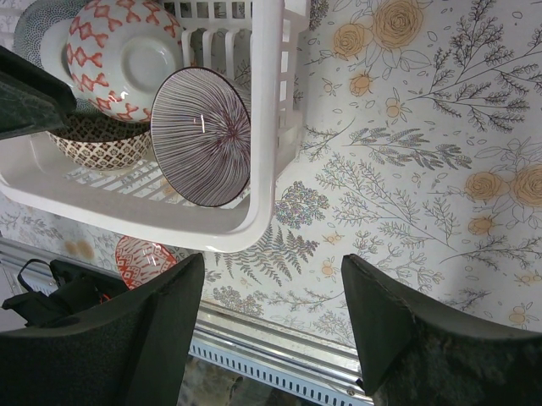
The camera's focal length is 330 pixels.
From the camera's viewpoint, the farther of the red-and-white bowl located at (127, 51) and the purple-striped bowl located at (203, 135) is the purple-striped bowl.
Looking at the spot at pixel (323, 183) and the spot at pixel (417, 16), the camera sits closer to the spot at pixel (417, 16).
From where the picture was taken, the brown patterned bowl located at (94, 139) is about 31.2 cm away.
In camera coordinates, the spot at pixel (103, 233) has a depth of 54.5 cm.
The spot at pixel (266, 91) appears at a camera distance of 18.9 cm.
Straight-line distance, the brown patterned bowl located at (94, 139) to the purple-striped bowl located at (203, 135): 10.3 cm.
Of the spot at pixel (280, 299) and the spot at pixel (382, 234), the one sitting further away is the spot at pixel (280, 299).
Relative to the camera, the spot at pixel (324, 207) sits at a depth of 36.7 cm.
